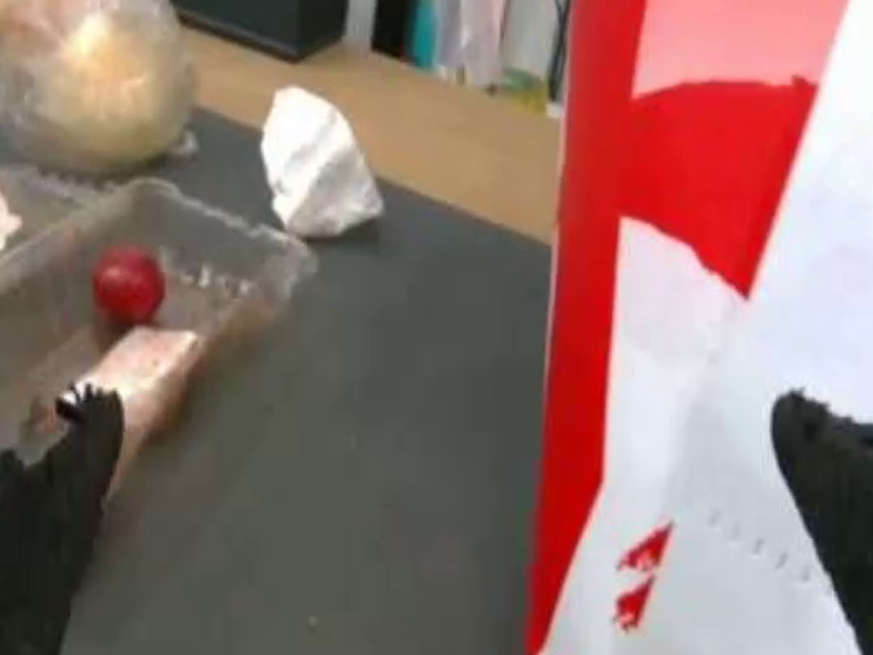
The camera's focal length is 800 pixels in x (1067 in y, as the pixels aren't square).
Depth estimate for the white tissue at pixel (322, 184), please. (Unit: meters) 0.438
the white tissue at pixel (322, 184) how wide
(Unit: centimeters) 5.3
